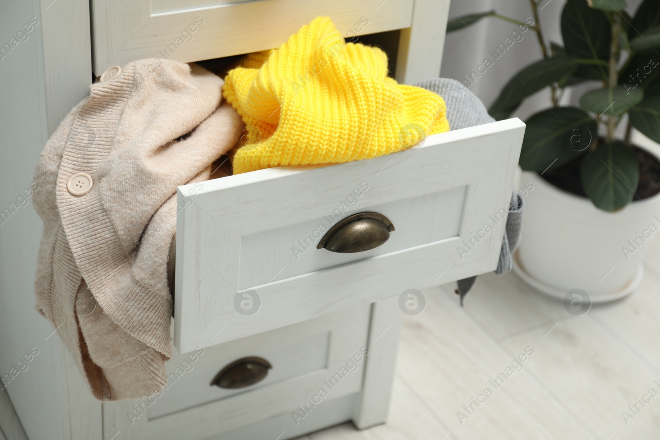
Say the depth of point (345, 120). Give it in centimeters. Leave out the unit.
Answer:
100.8
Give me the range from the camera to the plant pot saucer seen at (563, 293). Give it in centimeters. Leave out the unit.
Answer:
181.2
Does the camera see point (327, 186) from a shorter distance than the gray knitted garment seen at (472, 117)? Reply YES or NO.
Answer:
YES
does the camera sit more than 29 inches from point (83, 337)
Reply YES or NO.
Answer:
YES
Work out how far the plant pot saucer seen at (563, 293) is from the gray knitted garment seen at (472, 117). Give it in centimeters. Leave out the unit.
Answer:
71.6
